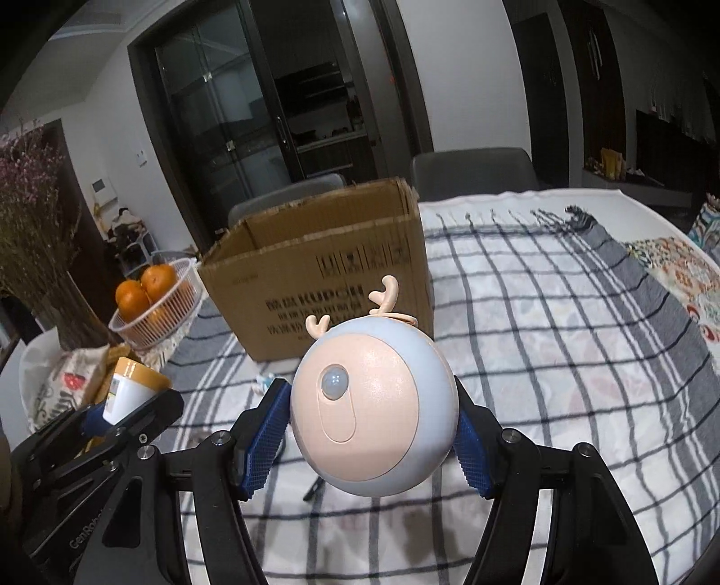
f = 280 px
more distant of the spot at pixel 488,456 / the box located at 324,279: box located at 324,279
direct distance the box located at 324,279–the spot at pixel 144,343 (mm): 468
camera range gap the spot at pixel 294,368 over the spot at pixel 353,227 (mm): 106
